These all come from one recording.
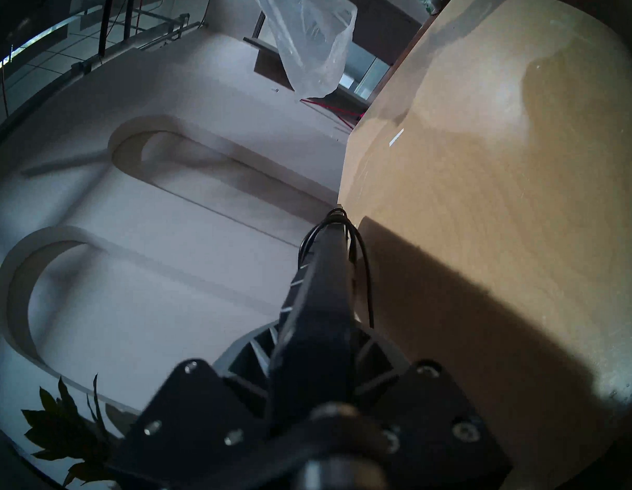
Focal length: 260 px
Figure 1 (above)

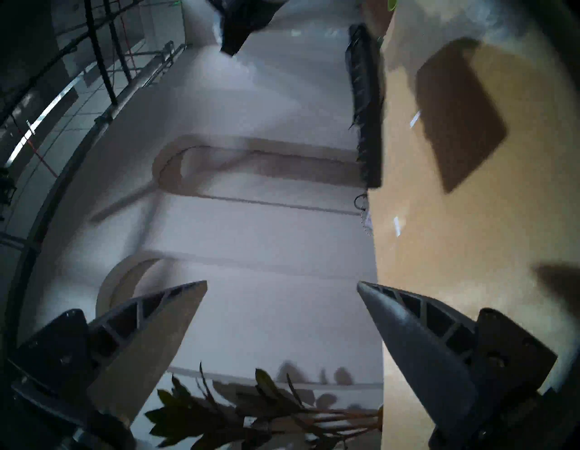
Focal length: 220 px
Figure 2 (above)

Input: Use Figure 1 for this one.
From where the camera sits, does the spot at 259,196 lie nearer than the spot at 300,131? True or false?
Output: true
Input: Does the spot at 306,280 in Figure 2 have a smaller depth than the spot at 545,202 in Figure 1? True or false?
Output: false
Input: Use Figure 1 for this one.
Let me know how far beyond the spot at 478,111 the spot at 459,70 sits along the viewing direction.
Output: 0.08 m
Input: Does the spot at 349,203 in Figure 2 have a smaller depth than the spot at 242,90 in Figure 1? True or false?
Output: true
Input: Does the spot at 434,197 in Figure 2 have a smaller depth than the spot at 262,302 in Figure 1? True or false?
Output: true
